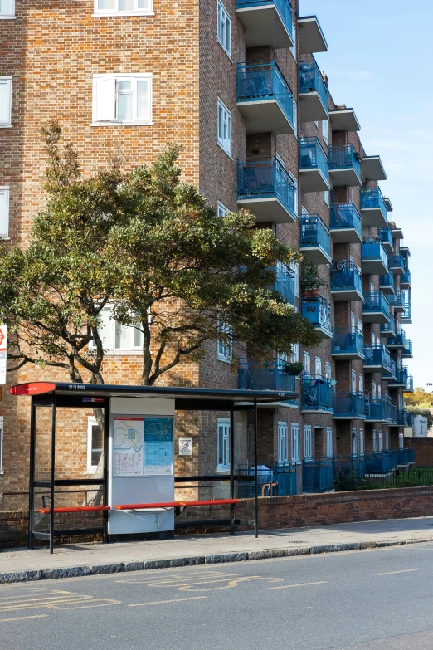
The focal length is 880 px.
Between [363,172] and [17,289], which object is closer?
[17,289]

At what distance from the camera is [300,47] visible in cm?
3644

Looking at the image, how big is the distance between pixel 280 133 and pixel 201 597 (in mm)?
20629

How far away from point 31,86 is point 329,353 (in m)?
22.1

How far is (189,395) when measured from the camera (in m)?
15.9

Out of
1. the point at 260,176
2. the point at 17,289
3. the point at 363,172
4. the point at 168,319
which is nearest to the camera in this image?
the point at 17,289

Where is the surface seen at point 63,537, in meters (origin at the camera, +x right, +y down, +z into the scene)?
(-2.71, 3.76, 15.61)

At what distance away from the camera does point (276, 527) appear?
19203mm

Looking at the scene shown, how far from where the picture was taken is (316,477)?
32.2 metres

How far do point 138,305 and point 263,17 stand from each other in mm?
14297

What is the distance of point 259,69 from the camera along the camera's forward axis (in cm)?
2850

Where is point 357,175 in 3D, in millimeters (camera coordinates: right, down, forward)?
(6955, -7386, 43656)

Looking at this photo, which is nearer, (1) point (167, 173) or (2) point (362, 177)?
(1) point (167, 173)

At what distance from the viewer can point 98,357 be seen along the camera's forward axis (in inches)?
718

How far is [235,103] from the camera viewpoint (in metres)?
26.2

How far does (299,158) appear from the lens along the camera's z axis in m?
33.9

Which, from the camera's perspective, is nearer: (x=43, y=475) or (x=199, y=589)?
(x=199, y=589)

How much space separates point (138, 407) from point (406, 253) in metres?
61.7

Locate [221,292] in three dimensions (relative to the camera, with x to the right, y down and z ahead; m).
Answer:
(0.09, -0.60, 16.47)

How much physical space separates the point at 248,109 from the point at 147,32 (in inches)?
190

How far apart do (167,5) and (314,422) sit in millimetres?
19185

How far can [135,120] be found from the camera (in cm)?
2245

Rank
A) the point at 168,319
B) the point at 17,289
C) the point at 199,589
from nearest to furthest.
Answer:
the point at 199,589 < the point at 17,289 < the point at 168,319
